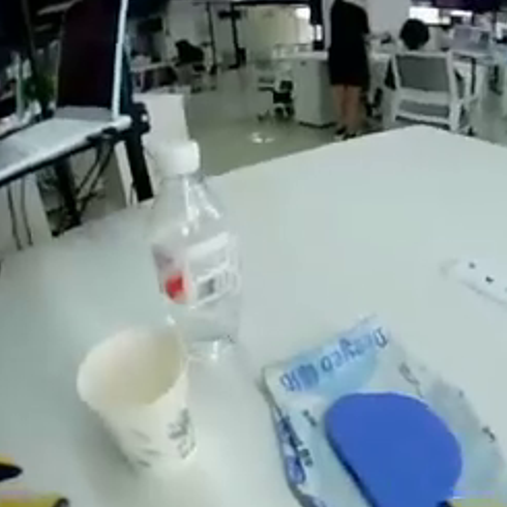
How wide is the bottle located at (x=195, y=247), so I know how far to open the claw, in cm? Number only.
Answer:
6.2
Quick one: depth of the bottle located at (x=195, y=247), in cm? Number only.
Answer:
29.6
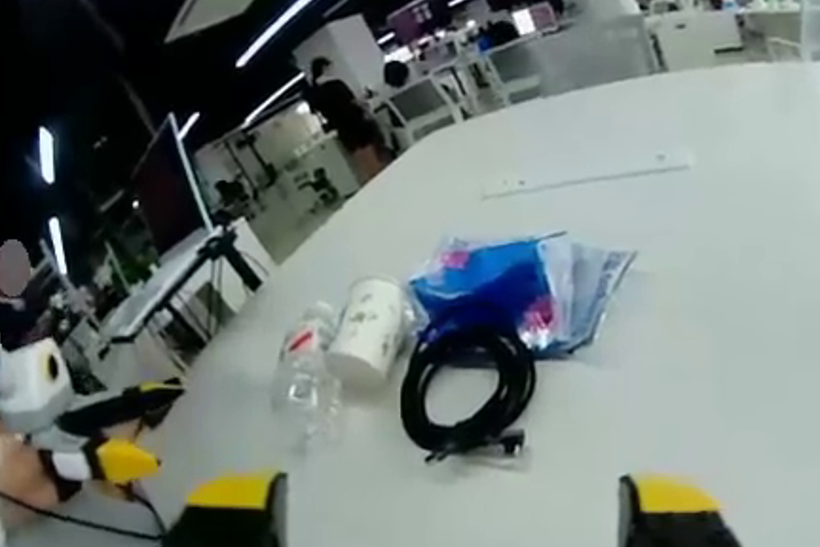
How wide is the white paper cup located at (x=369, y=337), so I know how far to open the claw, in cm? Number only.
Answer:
5.2
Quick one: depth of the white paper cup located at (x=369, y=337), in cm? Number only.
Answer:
31.5
